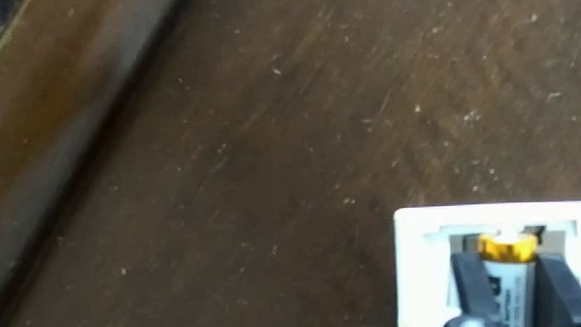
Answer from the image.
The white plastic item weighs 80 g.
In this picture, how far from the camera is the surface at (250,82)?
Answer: 231mm.
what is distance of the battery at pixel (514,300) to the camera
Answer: 156mm.
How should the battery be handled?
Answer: Grip it gently around its sides and avoid crushing it or scraping its wrapper.
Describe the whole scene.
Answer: A dark brown surface dotted with pale specks fills most of the view, with a raised brown edge on the left. At the lower right, dark gripper fingers are around a battery with a gold-coloured end, at an opening in a white plastic case.
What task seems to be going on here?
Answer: The gripper seems to be putting a battery into a white plastic case or taking it out.
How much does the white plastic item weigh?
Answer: It weighs 80 g.
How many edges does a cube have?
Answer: A cube has 12 edges.
